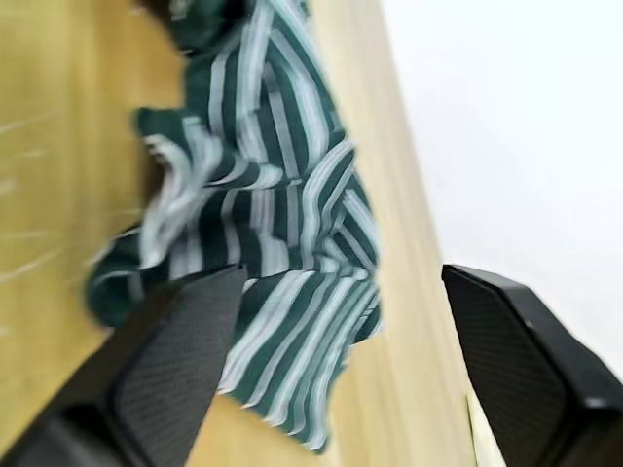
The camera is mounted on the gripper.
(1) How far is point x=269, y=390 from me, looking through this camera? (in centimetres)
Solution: About 18.2 cm.
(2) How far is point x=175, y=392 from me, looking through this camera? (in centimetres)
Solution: About 6.1 cm.
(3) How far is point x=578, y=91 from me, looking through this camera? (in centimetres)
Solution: About 57.1 cm.
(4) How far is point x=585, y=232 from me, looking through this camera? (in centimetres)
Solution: About 57.8 cm.
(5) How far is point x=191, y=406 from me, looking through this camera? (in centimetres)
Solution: About 6.7 cm.
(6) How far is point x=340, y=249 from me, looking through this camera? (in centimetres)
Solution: About 26.7 cm.
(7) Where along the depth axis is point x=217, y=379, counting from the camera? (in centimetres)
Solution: The camera is 8.0 cm from point x=217, y=379.
